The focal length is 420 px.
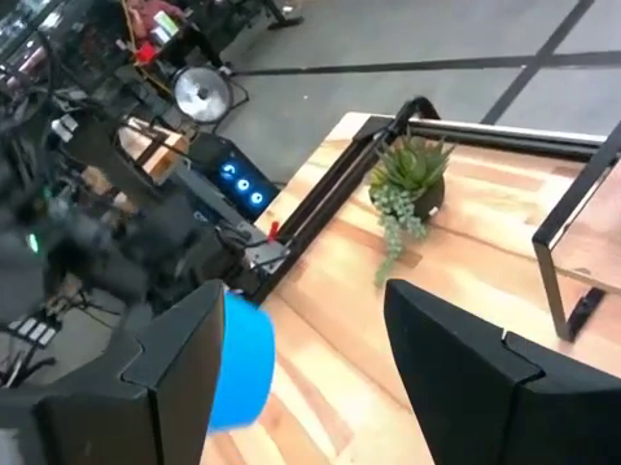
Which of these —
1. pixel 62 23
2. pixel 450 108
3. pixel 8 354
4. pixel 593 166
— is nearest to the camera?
pixel 593 166

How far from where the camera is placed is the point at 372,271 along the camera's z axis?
1.976ft

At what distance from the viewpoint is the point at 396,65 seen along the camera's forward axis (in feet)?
8.634

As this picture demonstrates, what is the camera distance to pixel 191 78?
3.603m

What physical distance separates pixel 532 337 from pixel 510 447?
1.373ft

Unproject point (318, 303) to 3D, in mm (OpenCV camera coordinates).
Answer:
(10, 105, 624)

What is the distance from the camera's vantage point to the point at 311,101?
3.028m

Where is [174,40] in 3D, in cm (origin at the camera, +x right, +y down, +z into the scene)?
(-129.4, -182.0, 387.7)

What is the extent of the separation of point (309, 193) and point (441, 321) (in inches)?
27.60

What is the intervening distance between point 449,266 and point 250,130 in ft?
9.983

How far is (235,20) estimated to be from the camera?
455.4 centimetres

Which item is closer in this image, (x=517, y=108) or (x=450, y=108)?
(x=517, y=108)

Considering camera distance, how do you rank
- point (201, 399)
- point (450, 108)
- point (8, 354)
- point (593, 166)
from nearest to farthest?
point (201, 399) < point (593, 166) < point (450, 108) < point (8, 354)

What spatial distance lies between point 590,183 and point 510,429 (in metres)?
0.283

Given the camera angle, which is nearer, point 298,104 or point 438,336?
point 438,336

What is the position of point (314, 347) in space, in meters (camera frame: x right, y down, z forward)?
(0.004, 0.158, 0.581)

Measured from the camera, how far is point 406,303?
9.6cm

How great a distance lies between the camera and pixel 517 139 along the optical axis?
0.582 m

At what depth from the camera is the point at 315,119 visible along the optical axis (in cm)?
283.6

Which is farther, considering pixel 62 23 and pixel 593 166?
pixel 62 23

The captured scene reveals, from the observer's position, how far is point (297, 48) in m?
3.868

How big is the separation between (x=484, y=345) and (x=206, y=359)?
51mm

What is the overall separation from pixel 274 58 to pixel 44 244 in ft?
13.577
